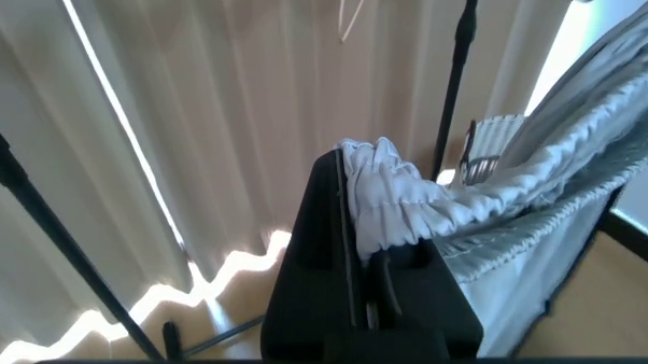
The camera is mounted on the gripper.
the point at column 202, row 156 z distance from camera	870 millimetres
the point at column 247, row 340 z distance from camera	991 millimetres
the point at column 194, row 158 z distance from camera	864 millimetres
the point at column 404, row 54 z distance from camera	943 millimetres
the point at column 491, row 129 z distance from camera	996 millimetres
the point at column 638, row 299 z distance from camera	1079 millimetres
